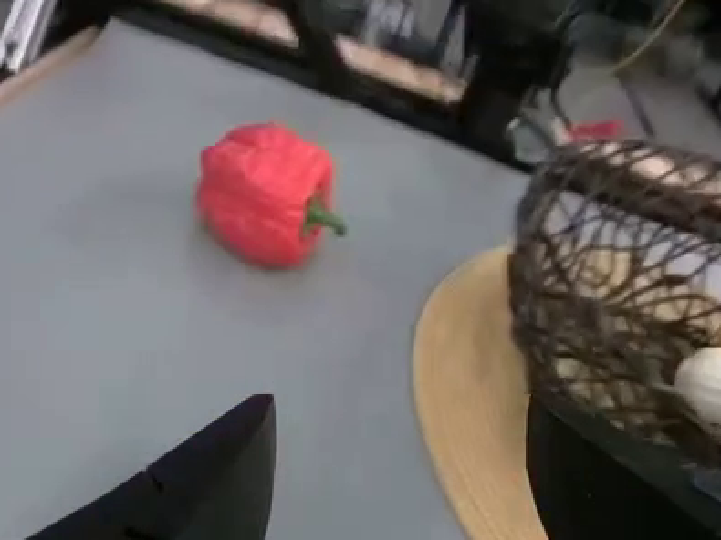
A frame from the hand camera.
[INFO] sideways offset of the red pepper at pixel (265,172) from fingertips (millimeters): left 62
[INFO] the red pepper at pixel (265,172) approach-axis distance ahead of gripper (millimeters): 241
